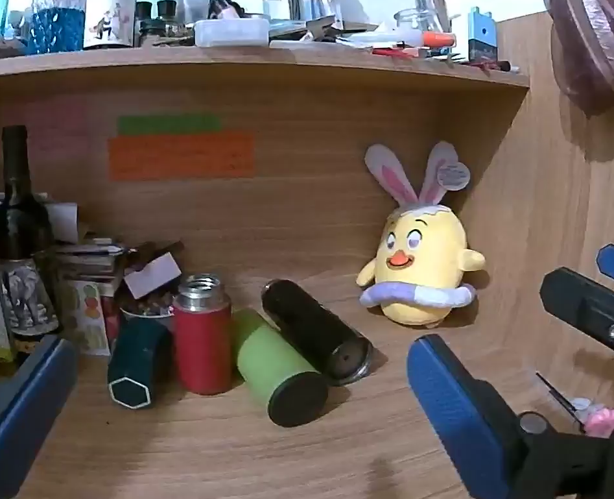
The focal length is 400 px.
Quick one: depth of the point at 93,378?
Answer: Looks like 41.1 centimetres.
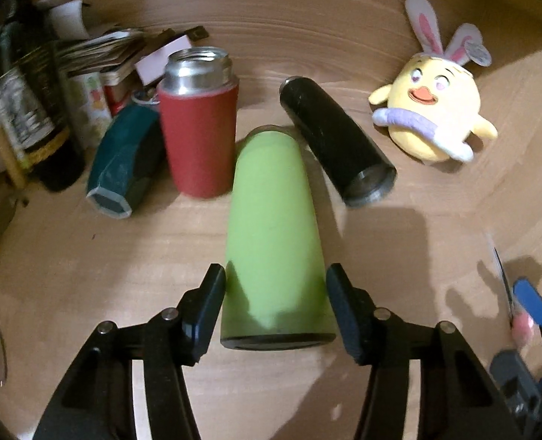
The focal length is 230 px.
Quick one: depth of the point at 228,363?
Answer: Looks like 13.7 centimetres.
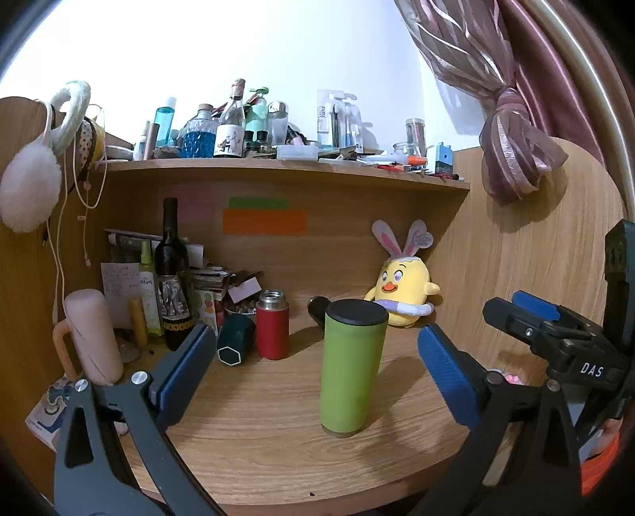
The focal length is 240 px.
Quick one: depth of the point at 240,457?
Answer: Looks like 20.8 centimetres.
